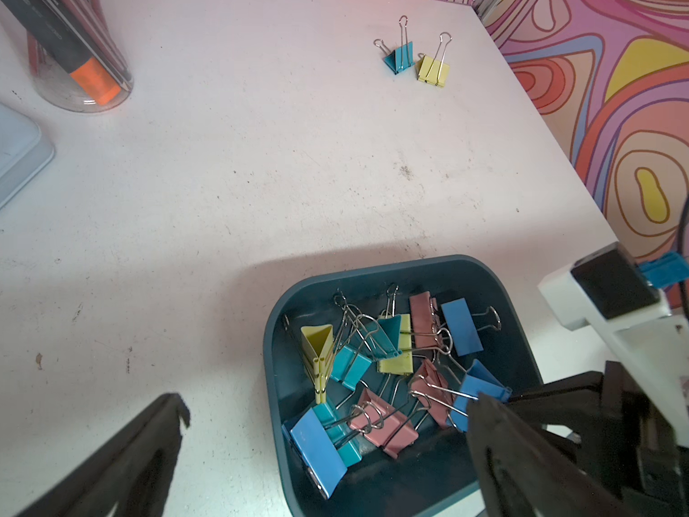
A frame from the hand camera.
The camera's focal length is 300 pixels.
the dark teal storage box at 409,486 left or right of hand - right
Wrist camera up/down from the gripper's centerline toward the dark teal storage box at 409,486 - down
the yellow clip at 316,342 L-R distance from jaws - left 0.5cm
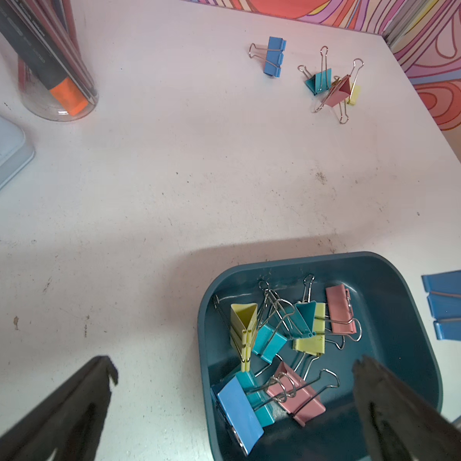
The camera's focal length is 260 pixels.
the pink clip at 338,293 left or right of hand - right
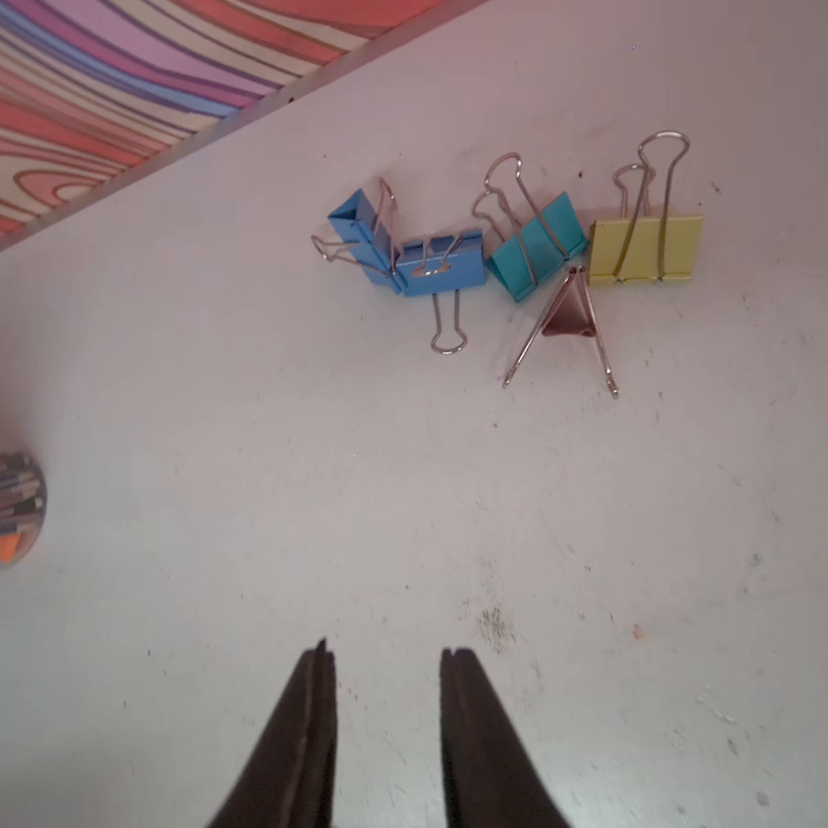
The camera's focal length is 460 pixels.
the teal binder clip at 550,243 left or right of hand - right
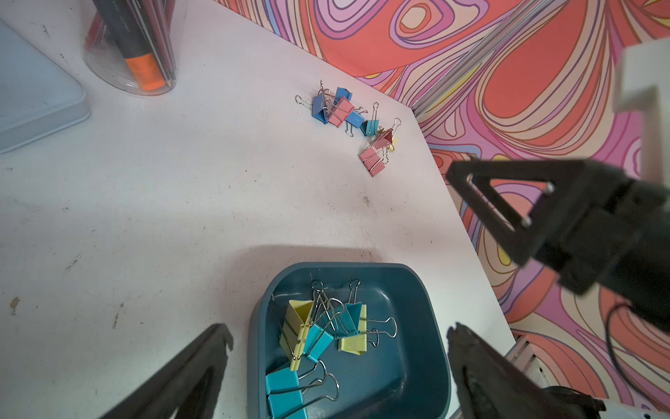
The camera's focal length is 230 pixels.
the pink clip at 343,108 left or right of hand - right
